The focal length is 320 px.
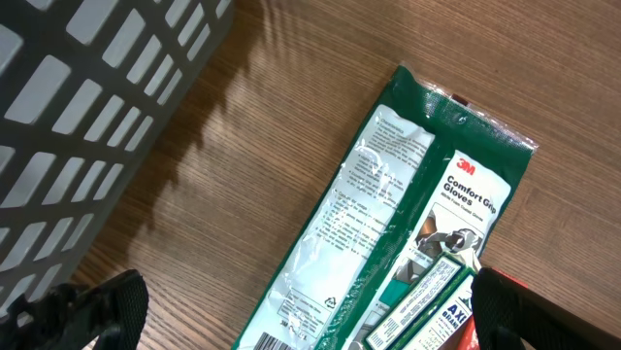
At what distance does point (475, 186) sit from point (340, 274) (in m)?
0.126

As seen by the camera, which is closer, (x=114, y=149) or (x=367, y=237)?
(x=114, y=149)

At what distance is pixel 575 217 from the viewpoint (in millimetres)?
261

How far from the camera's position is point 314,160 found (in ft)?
0.850

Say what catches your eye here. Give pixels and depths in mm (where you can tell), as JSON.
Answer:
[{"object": "smaller green box", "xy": [427, 297], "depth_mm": 216}, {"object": "green glove package", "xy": [388, 224], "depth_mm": 236}, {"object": "dark mesh basket", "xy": [78, 87]}]

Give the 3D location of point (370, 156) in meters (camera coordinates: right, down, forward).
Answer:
(0.045, -0.015, 0.245)

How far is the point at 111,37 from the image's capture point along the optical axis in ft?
0.435

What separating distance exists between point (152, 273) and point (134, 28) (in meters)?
0.183

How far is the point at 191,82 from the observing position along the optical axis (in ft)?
0.798

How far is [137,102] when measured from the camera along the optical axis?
17.9 centimetres

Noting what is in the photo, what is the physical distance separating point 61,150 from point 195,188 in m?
0.117

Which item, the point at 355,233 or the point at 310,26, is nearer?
the point at 355,233

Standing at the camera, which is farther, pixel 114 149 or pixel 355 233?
pixel 355 233

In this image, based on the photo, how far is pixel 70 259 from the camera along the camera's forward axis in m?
0.210

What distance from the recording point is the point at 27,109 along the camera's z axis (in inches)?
4.47

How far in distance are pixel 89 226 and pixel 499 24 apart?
365 mm

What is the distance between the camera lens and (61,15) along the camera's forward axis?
0.107 m

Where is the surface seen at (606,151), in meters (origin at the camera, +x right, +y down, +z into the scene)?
(0.254, -0.021, 0.268)
